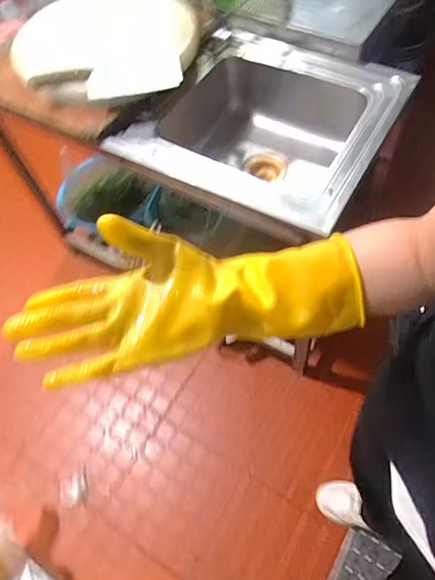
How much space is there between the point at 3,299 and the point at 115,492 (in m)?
0.791

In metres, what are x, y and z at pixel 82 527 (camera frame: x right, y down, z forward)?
(-0.367, 0.648, 1.311)

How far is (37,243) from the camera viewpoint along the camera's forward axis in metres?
1.658

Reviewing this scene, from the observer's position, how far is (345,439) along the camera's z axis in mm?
1362

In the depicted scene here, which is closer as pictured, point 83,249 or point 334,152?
point 334,152

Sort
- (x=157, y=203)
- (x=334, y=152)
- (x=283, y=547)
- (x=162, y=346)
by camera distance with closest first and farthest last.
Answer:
(x=162, y=346) < (x=334, y=152) < (x=283, y=547) < (x=157, y=203)

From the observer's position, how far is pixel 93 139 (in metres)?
0.940

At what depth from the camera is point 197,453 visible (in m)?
1.404

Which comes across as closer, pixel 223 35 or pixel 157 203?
pixel 223 35

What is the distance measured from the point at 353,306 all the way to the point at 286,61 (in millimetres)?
950

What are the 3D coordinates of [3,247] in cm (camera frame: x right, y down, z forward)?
(-76.3, -15.7, 164.8)

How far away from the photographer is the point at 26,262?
1.667 m

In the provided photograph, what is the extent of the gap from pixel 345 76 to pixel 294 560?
1236 mm

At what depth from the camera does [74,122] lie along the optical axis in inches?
37.06

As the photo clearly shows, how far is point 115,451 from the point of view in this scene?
55.74 inches

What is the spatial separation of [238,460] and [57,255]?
96.2 centimetres

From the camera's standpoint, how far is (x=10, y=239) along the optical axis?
1.642 metres

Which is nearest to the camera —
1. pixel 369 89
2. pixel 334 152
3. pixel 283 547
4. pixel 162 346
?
pixel 162 346

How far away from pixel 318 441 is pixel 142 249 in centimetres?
116.6

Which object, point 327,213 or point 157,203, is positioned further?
point 157,203

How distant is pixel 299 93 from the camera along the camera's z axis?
105.1cm

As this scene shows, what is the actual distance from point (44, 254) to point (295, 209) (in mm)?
1152

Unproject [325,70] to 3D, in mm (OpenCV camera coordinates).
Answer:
(273, -557, 1082)
